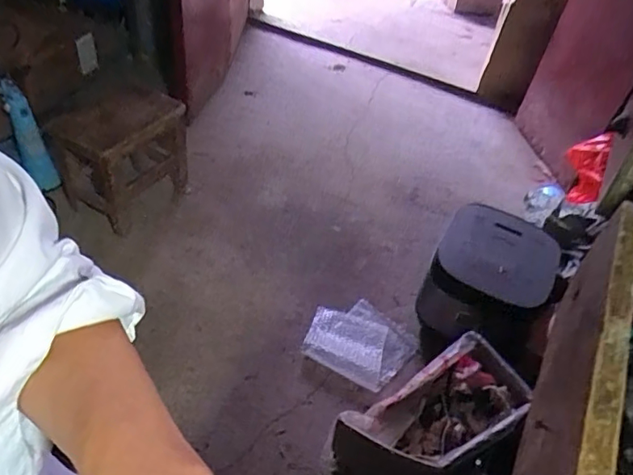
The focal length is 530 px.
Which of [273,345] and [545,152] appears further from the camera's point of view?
[545,152]

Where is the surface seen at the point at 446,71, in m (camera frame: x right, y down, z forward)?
(0.629, -0.800, 2.547)

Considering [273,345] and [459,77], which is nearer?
[273,345]

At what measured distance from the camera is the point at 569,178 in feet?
6.313

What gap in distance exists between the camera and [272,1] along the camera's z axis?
2.594 meters

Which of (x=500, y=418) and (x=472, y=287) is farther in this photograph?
(x=472, y=287)

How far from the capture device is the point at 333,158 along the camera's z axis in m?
1.680

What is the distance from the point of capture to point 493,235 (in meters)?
1.226

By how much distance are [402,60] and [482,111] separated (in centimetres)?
37.6

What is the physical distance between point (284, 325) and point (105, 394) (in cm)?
95.2

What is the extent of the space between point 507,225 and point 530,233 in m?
0.054

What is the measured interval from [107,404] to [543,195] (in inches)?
54.81

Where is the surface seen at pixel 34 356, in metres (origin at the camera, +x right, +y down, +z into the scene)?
(-0.164, 0.069, 0.306)

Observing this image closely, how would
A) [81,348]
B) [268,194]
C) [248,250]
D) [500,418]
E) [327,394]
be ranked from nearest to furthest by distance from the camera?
[81,348] < [500,418] < [327,394] < [248,250] < [268,194]

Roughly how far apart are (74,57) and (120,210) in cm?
52.0

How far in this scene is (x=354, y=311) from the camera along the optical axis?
4.240ft

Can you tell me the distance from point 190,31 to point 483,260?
109.5cm

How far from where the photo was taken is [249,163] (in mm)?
1588

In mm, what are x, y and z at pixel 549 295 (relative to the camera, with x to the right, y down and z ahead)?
(493, 122, 1118)

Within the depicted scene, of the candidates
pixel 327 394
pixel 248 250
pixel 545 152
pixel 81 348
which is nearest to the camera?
pixel 81 348

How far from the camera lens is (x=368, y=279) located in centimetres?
138.3

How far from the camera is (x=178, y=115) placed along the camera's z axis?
4.524 feet

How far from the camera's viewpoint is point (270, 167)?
160.0cm
